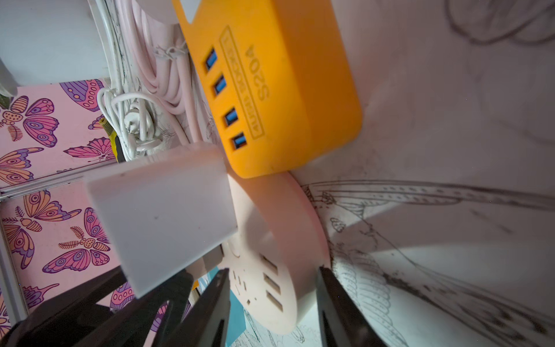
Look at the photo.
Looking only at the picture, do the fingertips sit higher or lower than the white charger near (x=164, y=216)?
lower
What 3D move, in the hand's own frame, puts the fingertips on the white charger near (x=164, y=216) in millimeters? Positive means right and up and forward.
[-43, 39, -2]
